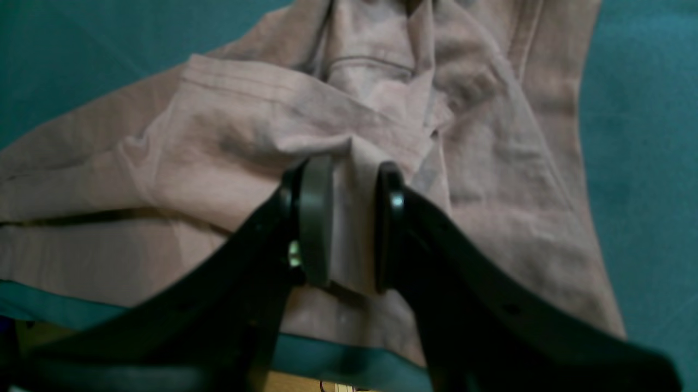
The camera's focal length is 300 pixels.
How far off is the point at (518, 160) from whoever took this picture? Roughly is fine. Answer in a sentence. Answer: In this image, the depth of the point at (518, 160) is roughly 0.12m.
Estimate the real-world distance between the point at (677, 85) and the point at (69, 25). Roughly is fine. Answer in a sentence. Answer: Measured in 3D, the distance from the point at (677, 85) to the point at (69, 25) is 0.43m.
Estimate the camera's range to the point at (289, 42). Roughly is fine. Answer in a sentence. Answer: Looking through the camera, the point at (289, 42) is about 0.13m away.
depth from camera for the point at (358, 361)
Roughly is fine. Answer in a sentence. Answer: Measured from the camera, the point at (358, 361) is 0.15m away.
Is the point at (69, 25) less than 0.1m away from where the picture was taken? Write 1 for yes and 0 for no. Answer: 0
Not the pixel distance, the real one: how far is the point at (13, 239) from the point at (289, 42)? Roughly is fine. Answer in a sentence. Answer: The Euclidean distance from the point at (13, 239) to the point at (289, 42) measures 0.34m.
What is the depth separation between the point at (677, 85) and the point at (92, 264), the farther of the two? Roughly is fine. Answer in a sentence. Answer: The range offset of the point at (92, 264) beyond the point at (677, 85) is 0.13m.
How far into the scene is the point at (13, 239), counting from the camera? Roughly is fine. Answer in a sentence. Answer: The point at (13, 239) is at a depth of 0.28m.
